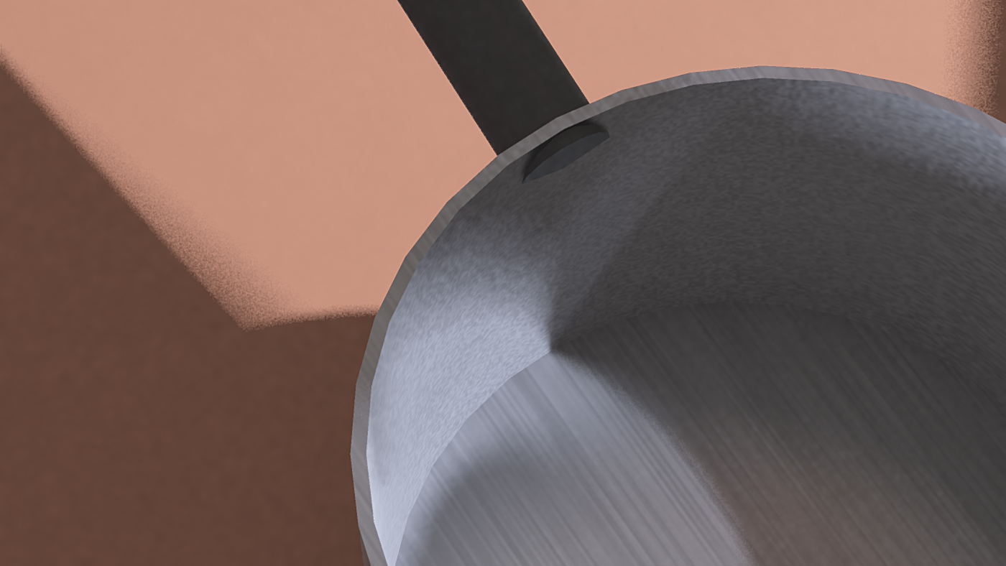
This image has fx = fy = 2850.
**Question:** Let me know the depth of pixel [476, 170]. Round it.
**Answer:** ~68 centimetres

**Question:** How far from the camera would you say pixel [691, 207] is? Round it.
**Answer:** ~62 centimetres

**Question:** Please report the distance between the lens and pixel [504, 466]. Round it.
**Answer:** ~64 centimetres

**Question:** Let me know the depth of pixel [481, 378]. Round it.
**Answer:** ~63 centimetres

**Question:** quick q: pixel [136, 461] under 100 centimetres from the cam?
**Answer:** yes

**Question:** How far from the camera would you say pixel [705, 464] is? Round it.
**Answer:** ~64 centimetres

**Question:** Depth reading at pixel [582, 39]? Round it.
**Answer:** ~70 centimetres

